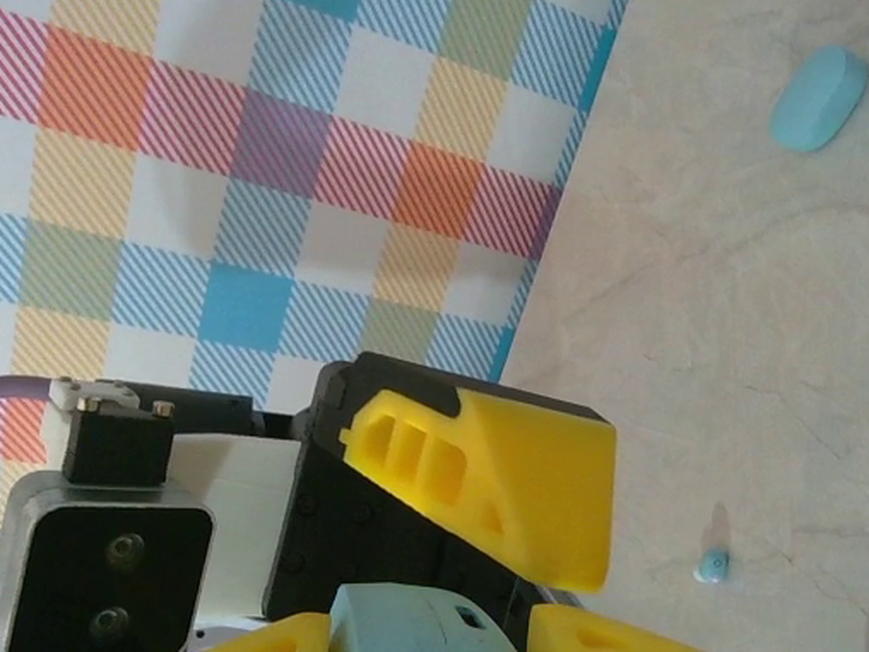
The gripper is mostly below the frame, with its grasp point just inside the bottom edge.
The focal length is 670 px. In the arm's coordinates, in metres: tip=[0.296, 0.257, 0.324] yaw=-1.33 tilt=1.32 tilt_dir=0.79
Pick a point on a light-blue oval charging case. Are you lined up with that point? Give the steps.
Light-blue oval charging case: at (827, 88)
Spot straight below the gripper: (435, 644)
Offset right in the image ≈ -0.044 m (measured parallel to the ground, though from here the point appears right of the landing spot)
Offset up in the image ≈ 0.336 m
Image right, in the arm's axes = (cos(yaw), sin(yaw)) = (cos(-1.33), sin(-1.33)) = (0.238, -0.971)
Image up, in the arm's axes = (-sin(yaw), cos(yaw)) = (0.971, 0.238)
Move = offset right × image right + offset up × image up = -0.044 × (0.238, -0.971) + 0.336 × (0.971, 0.238) = (0.316, 0.123) m
Goal = tip + move = (0.296, 0.257) + (0.316, 0.123) = (0.612, 0.380) m
Distance to move = √(0.316² + 0.123²) = 0.339 m
Lined up (within 0.02 m)? 0.339 ≥ 0.02, so no
